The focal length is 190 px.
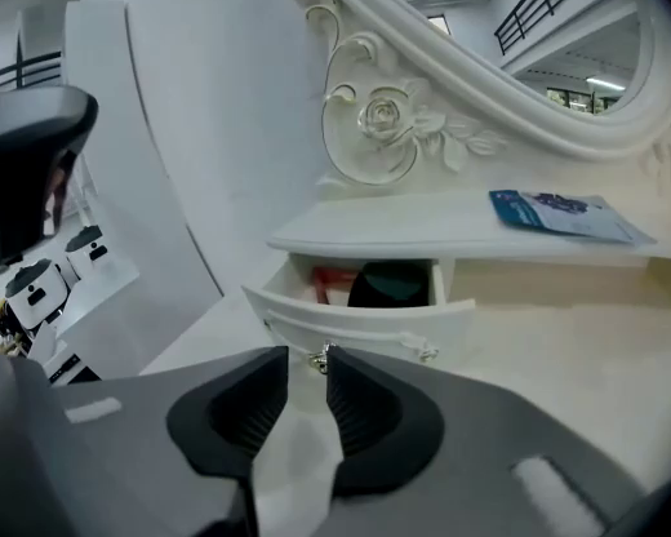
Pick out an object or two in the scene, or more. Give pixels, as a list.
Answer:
- small knob [318, 362]
- drawer [363, 319]

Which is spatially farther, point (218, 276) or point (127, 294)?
point (218, 276)

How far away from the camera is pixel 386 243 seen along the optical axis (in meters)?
0.144

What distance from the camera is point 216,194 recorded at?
17.71 inches

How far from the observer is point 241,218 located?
18.09 inches

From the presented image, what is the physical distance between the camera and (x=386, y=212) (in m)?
0.198

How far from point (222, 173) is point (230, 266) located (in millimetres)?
339

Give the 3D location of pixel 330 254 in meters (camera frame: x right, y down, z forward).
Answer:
(-0.004, -0.011, 0.160)

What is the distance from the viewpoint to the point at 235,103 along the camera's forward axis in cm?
27.8

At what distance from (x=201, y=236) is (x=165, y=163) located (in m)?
0.304

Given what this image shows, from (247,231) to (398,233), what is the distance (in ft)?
1.445

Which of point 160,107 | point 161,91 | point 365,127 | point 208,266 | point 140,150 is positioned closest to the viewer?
point 365,127

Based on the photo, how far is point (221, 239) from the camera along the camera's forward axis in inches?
21.90

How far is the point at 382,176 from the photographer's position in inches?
8.91

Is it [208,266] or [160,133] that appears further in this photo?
[208,266]

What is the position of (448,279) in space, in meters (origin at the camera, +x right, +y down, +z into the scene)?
(0.098, 0.011, 0.162)

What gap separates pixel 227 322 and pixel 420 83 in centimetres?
36.6

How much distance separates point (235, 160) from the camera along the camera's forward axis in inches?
14.25
